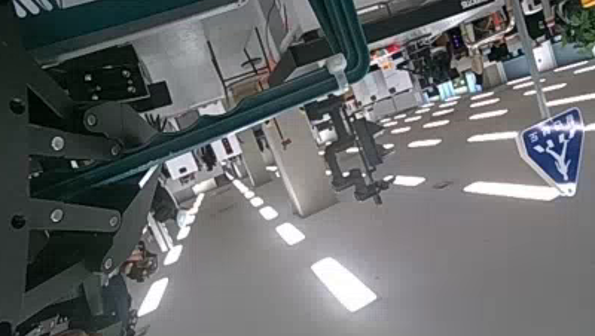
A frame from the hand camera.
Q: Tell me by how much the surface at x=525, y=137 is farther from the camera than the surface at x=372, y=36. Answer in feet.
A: 0.8 ft
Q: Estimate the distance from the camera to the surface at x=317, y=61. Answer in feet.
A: 4.9 ft
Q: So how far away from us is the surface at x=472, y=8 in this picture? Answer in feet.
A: 5.5 ft
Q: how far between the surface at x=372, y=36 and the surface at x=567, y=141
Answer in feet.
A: 4.5 ft
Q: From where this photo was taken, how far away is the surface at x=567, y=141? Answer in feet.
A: 6.2 ft
